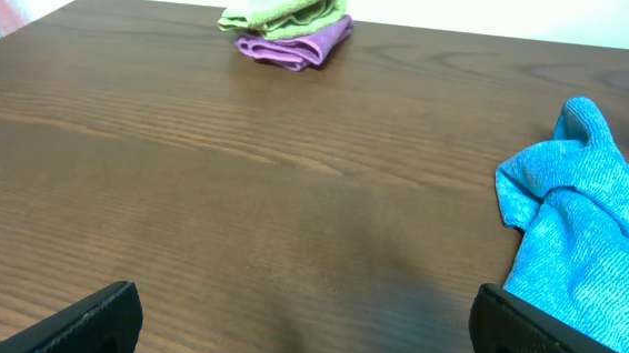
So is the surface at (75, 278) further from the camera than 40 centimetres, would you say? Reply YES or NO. NO.
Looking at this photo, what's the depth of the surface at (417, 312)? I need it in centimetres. Roughly 23.8 centimetres from the viewpoint.
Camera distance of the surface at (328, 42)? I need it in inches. The depth is 17.7 inches.
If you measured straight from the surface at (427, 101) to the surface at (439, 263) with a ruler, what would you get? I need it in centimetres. Roughly 21.5 centimetres.
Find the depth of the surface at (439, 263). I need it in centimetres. The depth is 26.5 centimetres.
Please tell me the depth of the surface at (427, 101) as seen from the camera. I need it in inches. The camera is 16.3 inches from the surface at (427, 101).
